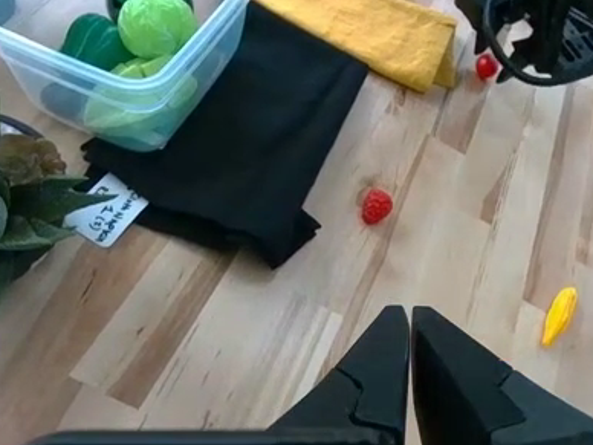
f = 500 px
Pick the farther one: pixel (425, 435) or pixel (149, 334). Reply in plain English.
Farther: pixel (149, 334)
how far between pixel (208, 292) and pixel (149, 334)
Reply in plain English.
It comes to 4.5 centimetres.
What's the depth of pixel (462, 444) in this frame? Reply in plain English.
Close to 6.5 centimetres.
